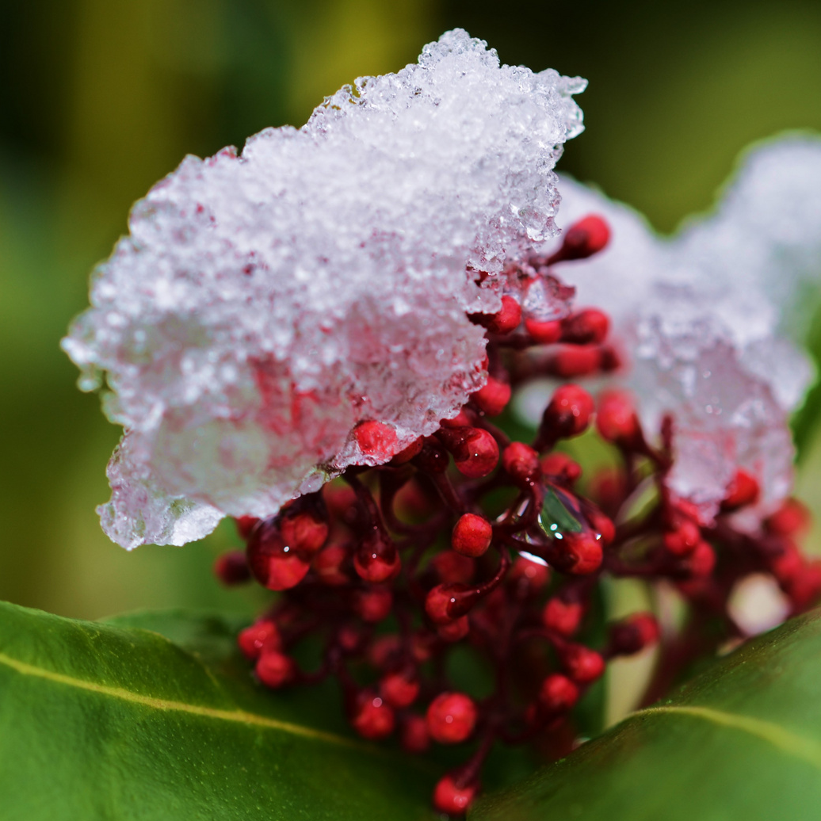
Question: For this image, determine the depth of the berry cluster.
(A) 5.8 cm
(B) 16.2 cm
(C) 3.5 cm
(D) 9.7 cm
Answer: (D) 9.7 cm

Question: Tell me the width of the berry cluster in the real world.
(A) 3.5 cm
(B) 1.6 cm
(C) 7.7 cm
Answer: (A) 3.5 cm

